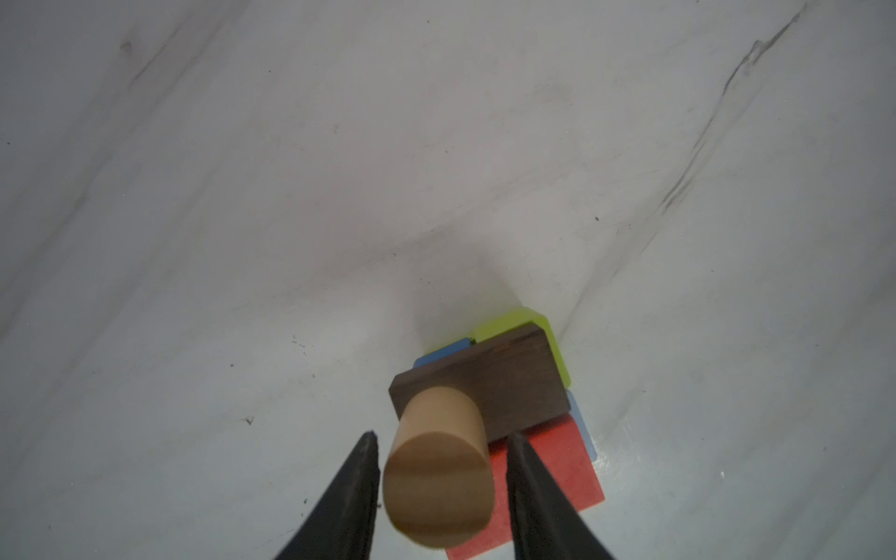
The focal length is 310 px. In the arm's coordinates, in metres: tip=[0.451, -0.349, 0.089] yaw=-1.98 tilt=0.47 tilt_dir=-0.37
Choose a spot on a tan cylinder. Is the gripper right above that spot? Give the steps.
Tan cylinder: at (437, 473)
Where the gripper would land: (441, 454)
Error right in the image ≈ -0.001 m
Error up in the image ≈ 0.002 m
Image right, in the arm's axes = (cos(yaw), sin(yaw)) = (cos(-1.98), sin(-1.98)) = (-0.398, -0.917)
Image up, in the arm's axes = (-sin(yaw), cos(yaw)) = (0.917, -0.398)
Move = error right · image right + error up · image up = -0.001 · (-0.398, -0.917) + 0.002 · (0.917, -0.398) = (0.002, 0.000) m
New position = tip + move = (0.451, -0.349) + (0.002, 0.000) = (0.453, -0.349) m
Distance to move = √(0.002² + 0.000²) = 0.002 m
Lined up (within 0.02 m)? 0.002 < 0.02, so yes
